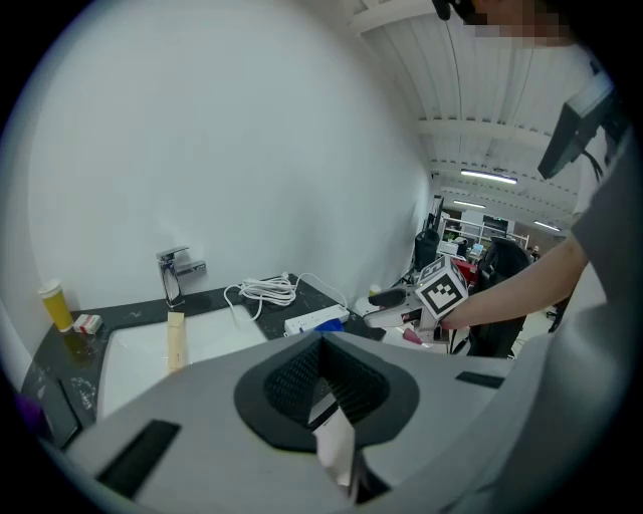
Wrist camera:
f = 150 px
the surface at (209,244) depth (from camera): 63 cm
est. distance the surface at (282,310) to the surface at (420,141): 403 cm
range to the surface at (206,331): 46 cm
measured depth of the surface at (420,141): 248 cm
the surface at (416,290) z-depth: 22 cm
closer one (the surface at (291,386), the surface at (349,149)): the surface at (291,386)
